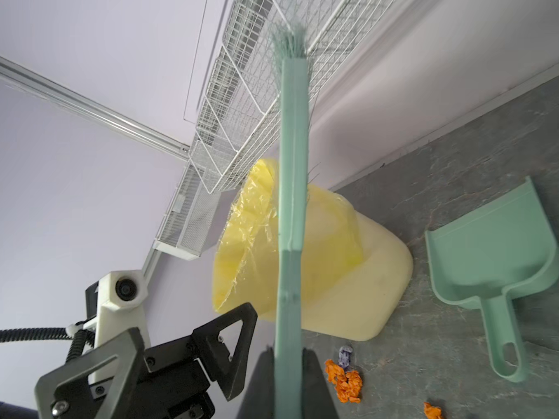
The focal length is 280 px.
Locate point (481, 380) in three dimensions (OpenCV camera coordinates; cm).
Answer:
(22.5, 17.9, 30.4)

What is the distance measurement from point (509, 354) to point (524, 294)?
62mm

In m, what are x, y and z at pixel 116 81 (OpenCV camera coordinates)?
(-0.393, -0.290, 0.679)

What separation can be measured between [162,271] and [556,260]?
0.798 m

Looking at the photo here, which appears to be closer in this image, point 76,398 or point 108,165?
point 76,398

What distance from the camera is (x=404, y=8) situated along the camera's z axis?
369 mm

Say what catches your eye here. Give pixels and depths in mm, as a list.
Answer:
- brush (294, 163): 97 mm

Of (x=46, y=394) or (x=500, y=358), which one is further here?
(x=500, y=358)

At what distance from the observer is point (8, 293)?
0.653m

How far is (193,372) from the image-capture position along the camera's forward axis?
250mm

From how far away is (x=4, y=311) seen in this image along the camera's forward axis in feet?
2.117

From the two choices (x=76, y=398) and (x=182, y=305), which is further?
(x=182, y=305)

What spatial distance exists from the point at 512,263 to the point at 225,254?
1.400 feet

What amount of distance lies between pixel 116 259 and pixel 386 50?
765mm

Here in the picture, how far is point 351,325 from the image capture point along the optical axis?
42.7 centimetres

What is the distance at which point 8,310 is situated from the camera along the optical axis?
648 millimetres

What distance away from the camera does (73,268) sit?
70.8 centimetres

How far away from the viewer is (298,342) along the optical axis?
0.085m
